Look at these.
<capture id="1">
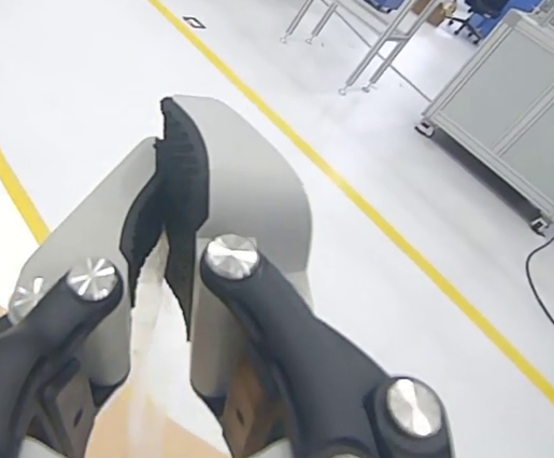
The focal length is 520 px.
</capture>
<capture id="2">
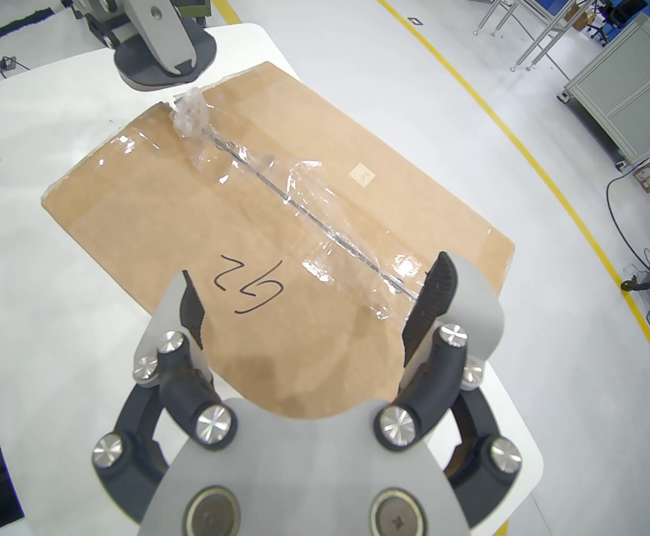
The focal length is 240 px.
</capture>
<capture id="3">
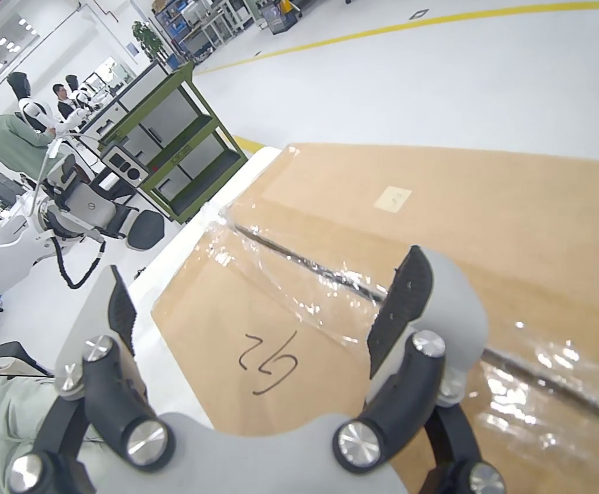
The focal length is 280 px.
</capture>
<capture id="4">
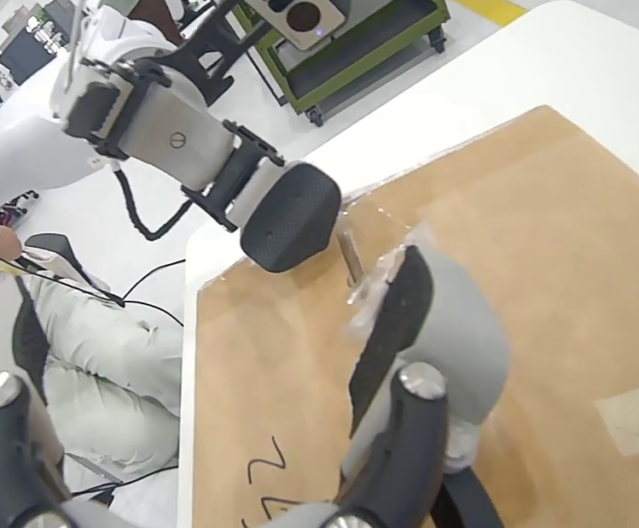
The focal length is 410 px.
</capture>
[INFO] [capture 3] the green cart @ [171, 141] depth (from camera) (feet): 6
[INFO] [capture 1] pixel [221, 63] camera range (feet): 8
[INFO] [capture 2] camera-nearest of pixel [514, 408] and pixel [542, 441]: pixel [514, 408]
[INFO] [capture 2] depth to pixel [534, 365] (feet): 3
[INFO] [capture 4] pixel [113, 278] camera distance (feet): 6
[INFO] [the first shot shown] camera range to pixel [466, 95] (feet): 9
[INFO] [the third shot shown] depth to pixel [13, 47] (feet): 14
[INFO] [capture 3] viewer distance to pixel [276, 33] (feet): 12
